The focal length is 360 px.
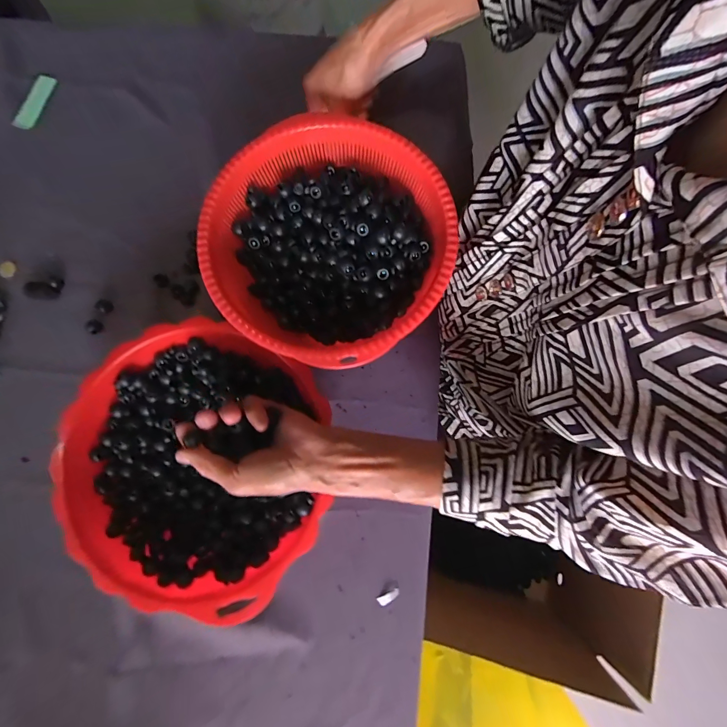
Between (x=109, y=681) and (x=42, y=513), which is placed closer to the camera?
(x=109, y=681)

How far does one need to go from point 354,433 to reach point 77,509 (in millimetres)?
261

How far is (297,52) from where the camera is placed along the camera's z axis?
18.51 inches

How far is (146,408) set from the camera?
1.168 ft

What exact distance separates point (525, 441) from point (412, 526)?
15.6 centimetres

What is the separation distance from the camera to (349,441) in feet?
0.946

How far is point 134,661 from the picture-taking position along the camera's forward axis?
348 mm

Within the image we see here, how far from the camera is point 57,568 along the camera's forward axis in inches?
14.71

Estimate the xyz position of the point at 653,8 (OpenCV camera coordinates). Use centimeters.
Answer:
(13.8, -17.0, 17.0)

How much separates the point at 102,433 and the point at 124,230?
0.253 m

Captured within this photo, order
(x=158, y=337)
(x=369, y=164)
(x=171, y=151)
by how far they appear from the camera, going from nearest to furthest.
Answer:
(x=158, y=337) < (x=369, y=164) < (x=171, y=151)

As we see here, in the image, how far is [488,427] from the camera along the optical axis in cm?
39.1

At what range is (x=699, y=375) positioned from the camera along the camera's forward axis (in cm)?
16.8

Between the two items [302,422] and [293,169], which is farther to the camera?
[293,169]

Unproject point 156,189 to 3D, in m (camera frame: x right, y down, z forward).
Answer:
(-0.267, -0.225, 0.461)

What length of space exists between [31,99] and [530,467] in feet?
2.345

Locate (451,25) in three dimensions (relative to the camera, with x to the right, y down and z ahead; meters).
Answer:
(0.085, -0.326, 0.344)

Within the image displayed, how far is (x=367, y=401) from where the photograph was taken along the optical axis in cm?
39.5

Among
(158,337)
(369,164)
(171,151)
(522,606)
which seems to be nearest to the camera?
(158,337)

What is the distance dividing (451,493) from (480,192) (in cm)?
26.6

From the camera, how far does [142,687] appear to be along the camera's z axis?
34.2cm

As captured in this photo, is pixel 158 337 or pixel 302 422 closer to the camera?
pixel 302 422

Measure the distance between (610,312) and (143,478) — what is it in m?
0.418
